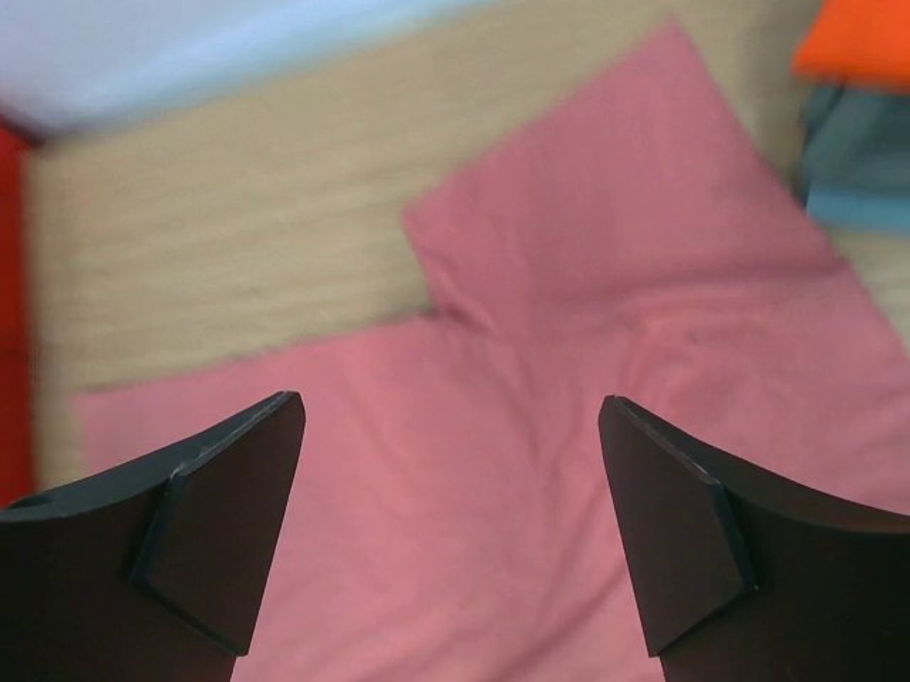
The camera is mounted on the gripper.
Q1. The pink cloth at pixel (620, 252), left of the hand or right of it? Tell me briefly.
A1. Horizontally, the pink cloth at pixel (620, 252) is offset from the gripper to the right.

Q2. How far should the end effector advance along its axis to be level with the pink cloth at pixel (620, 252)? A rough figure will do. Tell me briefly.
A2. The axial distance from the jaws to the pink cloth at pixel (620, 252) is 17 centimeters.

